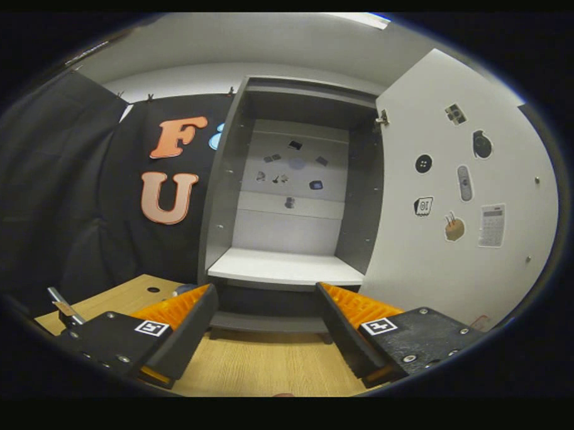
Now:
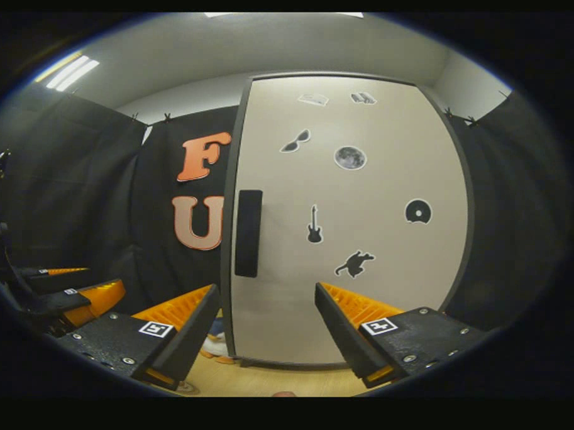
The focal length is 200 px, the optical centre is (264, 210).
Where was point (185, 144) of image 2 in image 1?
[162, 124]
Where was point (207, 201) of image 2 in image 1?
[176, 177]
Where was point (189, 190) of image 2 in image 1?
[160, 166]
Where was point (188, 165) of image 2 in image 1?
[162, 143]
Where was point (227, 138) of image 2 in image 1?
[204, 122]
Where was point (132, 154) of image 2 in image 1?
[109, 130]
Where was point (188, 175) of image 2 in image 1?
[161, 152]
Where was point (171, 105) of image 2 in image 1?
[154, 86]
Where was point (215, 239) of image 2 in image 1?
[180, 213]
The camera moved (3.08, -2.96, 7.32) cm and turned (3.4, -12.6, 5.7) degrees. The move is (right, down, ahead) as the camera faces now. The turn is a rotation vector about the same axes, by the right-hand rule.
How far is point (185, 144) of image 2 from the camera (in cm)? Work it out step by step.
Same point in image 1: (162, 124)
Lens distortion: too large to triangulate
Depth by eye: about 96.8 cm
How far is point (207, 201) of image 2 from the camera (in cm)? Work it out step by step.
Same point in image 1: (176, 177)
Lens distortion: too large to triangulate
Depth by eye: about 91.1 cm
